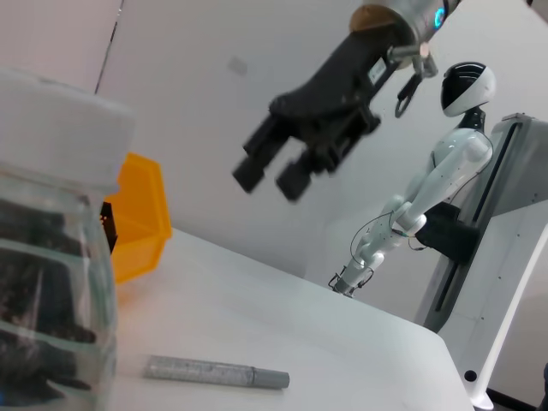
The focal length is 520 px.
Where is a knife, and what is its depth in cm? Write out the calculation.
Location: (215, 372)
Opposite edges: (145, 366), (289, 380)
Apparent size = √((289 - 145)² + (380 - 366)²) = 145 px
Physical size ≈ 11.2 cm
Distance = focal length × physical size / apparent size = 520 × 11.2 / 145 = 40.2 cm
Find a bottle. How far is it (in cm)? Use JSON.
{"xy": [51, 258], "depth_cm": 11.2}
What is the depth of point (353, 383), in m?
0.460
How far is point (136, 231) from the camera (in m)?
0.485
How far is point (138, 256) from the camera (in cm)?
45.3
